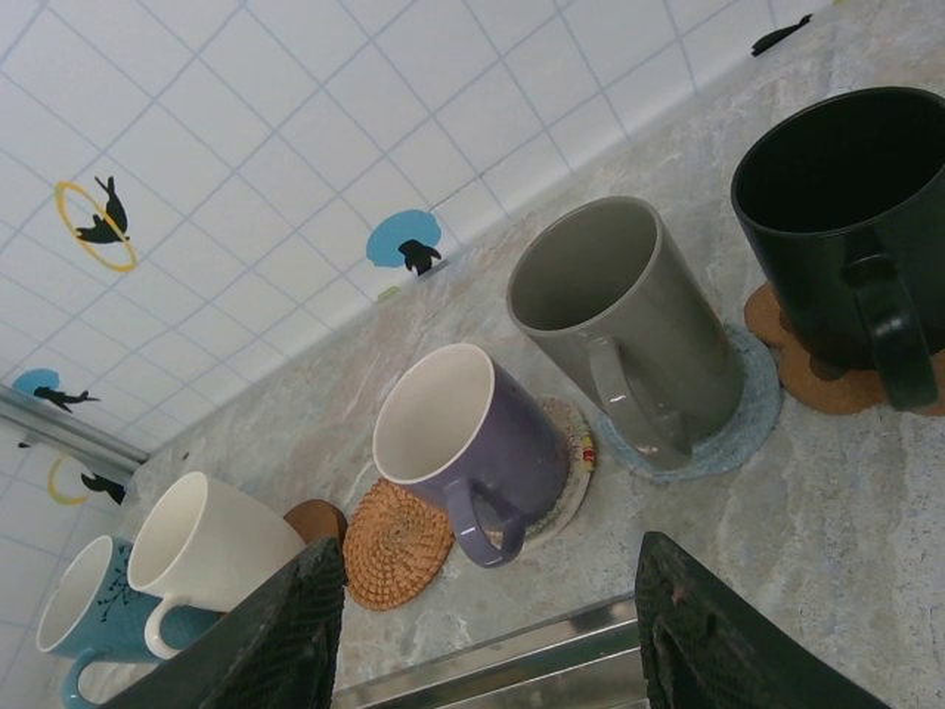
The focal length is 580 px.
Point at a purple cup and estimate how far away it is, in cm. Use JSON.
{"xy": [490, 457], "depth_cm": 29.1}
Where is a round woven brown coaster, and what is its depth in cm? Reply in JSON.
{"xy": [399, 542], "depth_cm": 40.2}
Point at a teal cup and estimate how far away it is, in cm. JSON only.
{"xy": [93, 619], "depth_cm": 39.3}
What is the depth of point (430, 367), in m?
0.344
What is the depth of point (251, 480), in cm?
59.2
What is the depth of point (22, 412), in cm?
75.8
